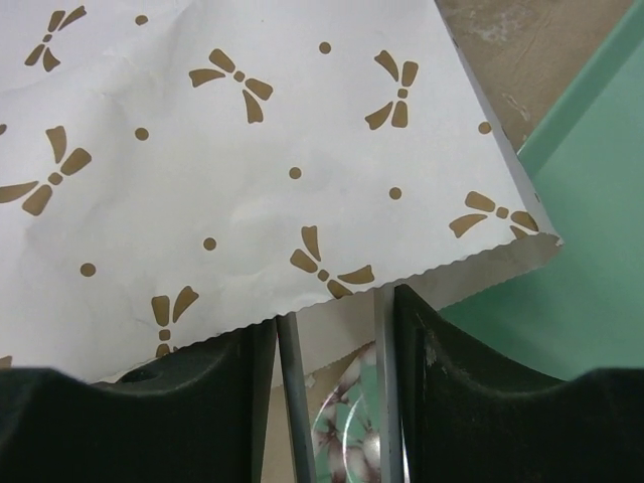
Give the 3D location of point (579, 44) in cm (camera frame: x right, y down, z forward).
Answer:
(11.3, -8.6, 18.5)

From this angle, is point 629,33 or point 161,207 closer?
point 161,207

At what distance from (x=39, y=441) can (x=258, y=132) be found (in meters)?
0.077

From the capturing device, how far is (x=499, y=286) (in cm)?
18.5

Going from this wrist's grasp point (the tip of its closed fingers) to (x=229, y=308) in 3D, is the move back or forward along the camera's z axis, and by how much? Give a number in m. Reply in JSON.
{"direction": "back", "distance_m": 0.054}

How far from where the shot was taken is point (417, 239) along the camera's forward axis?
3.70 inches

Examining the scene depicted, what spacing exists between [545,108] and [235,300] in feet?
0.545

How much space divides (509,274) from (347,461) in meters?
0.115

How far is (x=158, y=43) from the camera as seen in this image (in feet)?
0.348

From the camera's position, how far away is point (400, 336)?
0.128 m

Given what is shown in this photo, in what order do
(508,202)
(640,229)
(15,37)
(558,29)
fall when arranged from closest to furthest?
(508,202)
(15,37)
(640,229)
(558,29)

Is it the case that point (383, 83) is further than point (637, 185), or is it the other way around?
point (637, 185)

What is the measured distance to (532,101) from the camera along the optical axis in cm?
19.0

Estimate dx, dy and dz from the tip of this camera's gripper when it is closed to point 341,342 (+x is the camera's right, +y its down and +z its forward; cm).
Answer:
(0.5, 3.1, 5.9)

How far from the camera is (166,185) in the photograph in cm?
9.9

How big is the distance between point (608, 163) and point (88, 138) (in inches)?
7.38

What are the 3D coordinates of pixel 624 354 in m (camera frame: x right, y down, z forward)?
(0.121, 0.045, 0.166)

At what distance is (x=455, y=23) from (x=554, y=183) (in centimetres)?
9.0

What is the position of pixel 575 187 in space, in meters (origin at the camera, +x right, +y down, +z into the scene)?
(0.107, -0.023, 0.178)

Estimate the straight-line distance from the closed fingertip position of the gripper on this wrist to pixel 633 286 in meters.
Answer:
0.122

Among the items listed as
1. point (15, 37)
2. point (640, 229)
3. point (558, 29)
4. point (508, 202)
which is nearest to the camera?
point (508, 202)

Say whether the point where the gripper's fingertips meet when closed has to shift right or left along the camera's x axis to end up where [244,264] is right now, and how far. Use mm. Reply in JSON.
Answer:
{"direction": "left", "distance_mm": 22}

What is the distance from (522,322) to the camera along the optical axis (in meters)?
0.181

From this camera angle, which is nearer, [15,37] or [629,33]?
[15,37]

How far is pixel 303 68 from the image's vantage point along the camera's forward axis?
0.104 m

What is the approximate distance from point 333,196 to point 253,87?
33 millimetres

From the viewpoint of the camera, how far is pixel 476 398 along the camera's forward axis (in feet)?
0.194
